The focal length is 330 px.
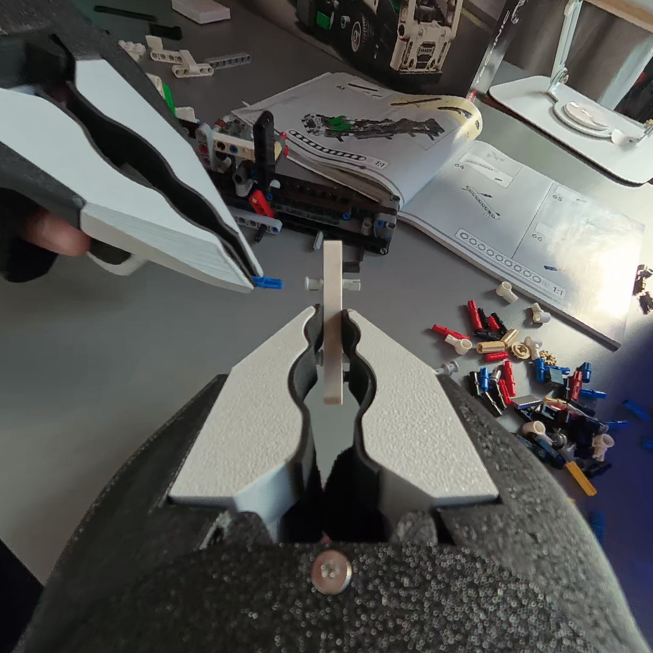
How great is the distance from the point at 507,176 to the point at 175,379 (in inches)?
13.78

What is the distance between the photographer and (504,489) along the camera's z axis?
0.06m

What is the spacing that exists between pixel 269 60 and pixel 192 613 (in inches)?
19.71

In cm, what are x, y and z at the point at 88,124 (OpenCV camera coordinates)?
(-9.1, -7.6, 13.3)

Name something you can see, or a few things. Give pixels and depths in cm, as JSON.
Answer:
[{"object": "beam", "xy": [333, 318], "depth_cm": 13.9}, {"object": "blue pin", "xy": [268, 282], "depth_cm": 15.4}]

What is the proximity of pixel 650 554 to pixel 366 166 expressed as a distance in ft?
0.99

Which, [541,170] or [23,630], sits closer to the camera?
[23,630]

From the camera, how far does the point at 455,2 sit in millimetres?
327

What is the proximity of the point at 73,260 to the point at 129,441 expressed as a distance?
0.12 metres

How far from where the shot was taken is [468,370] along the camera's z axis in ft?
0.66

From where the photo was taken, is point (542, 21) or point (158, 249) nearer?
point (158, 249)

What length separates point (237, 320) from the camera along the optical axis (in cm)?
20.0

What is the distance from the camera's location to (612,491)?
17.1 cm

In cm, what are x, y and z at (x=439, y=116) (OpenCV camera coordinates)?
(10.8, -20.0, 32.3)

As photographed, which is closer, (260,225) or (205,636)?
(205,636)

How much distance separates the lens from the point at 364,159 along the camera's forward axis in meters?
0.28

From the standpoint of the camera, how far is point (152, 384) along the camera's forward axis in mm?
172

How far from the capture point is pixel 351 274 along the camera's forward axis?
0.767 ft
